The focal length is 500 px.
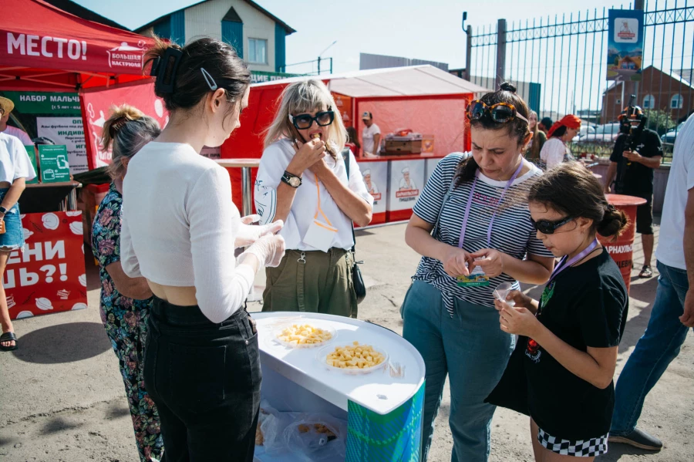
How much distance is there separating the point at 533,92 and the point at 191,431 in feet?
54.1

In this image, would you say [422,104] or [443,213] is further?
[422,104]

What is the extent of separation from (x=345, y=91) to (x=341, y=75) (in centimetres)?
132

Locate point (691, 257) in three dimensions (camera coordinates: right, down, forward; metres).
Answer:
(1.64, 0.12, 2.40)

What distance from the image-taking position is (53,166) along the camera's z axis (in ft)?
16.2

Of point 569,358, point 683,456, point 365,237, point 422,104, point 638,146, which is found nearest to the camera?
point 569,358

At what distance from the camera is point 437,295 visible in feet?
7.02

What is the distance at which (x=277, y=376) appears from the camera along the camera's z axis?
2.27m

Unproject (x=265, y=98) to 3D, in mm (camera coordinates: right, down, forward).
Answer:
(-1703, -2776, 10547)

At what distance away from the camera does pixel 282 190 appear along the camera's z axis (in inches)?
95.3

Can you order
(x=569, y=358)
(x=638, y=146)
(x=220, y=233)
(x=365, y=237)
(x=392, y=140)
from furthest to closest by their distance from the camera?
(x=392, y=140)
(x=365, y=237)
(x=638, y=146)
(x=569, y=358)
(x=220, y=233)

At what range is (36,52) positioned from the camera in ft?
15.8

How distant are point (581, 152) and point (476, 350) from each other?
11031 millimetres

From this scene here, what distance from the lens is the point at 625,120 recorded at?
632 cm

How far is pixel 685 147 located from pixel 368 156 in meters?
8.01

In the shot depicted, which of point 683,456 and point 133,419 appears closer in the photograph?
point 133,419

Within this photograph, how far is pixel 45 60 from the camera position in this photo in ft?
16.0

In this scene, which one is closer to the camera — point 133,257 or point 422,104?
point 133,257

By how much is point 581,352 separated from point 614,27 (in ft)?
31.5

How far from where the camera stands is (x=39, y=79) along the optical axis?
7402mm

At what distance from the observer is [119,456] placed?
2.75 meters

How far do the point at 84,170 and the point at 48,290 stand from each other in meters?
4.18

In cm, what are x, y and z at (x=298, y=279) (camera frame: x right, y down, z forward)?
(-24, 24, 250)
